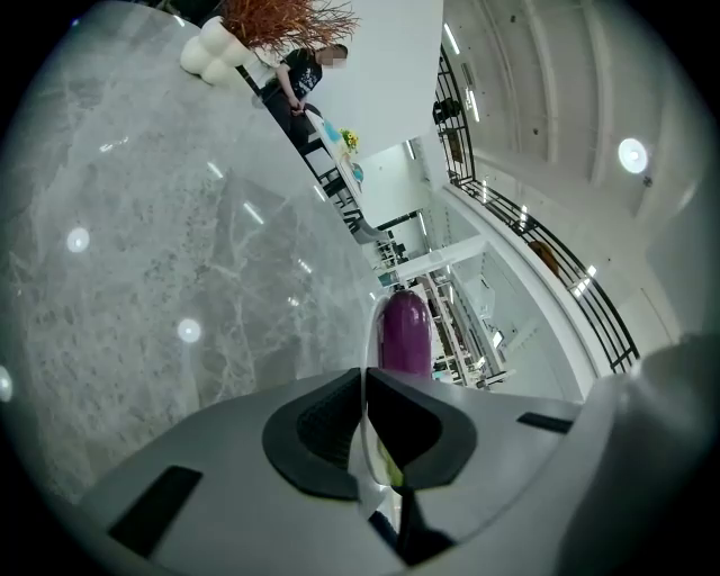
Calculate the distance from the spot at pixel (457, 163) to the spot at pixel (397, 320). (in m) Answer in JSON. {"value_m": 6.042}
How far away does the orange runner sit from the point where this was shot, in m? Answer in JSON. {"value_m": null}
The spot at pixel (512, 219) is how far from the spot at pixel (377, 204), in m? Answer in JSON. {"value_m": 4.114}
